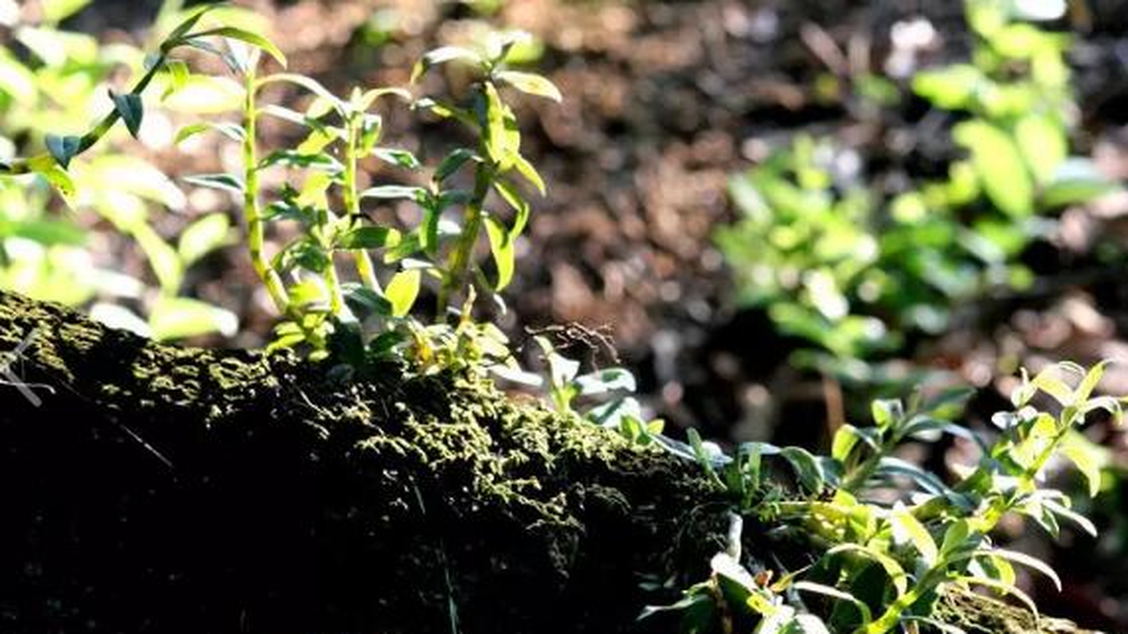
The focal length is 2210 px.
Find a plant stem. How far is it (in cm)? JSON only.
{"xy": [255, 194], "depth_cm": 116.0}
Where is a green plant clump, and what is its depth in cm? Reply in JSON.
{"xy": [880, 542], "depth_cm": 111.4}
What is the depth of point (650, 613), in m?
1.069
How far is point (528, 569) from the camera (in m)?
1.075
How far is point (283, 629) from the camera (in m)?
1.043
